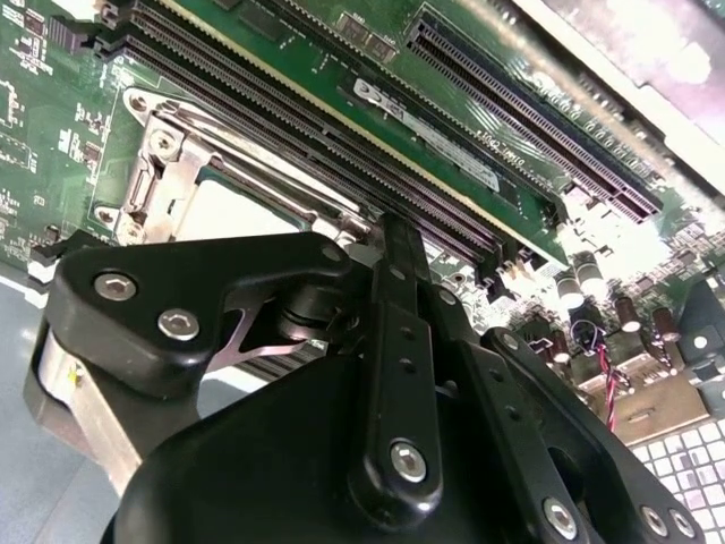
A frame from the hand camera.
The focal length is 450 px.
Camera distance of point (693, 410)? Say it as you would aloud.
fifteen centimetres

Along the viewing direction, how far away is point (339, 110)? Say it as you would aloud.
ten centimetres

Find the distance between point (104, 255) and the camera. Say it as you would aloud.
eight centimetres

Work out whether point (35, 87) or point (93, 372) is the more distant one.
point (35, 87)

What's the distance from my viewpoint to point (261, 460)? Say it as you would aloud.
six centimetres

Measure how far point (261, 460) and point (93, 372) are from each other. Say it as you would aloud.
three centimetres

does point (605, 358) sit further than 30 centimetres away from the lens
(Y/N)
N

